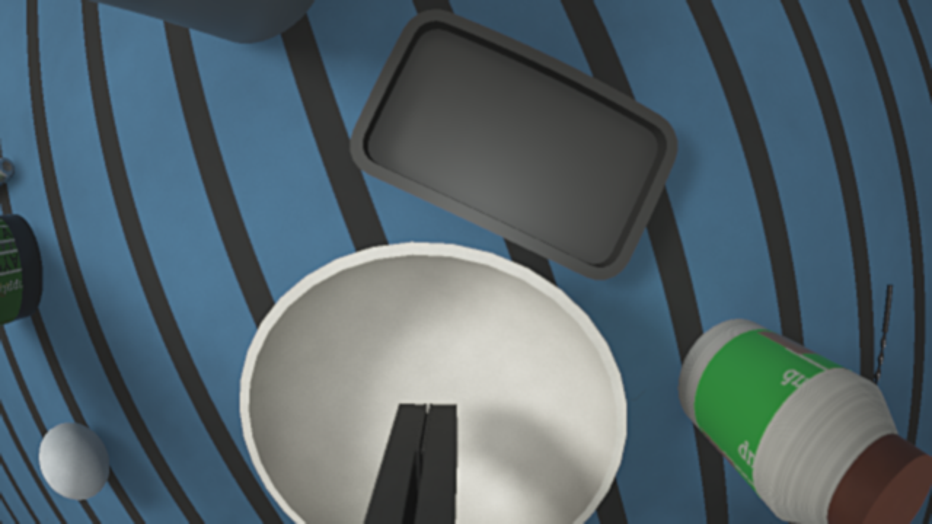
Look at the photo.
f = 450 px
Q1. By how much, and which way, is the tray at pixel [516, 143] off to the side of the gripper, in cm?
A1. right 2.8 centimeters

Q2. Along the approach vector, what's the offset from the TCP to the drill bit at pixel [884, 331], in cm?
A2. 1.6 centimeters

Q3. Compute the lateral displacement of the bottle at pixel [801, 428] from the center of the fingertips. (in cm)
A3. right 9.7 centimeters

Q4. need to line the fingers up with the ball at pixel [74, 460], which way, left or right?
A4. left

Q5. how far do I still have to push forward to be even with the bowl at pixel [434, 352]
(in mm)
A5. 19 millimeters

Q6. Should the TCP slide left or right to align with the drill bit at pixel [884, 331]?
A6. right

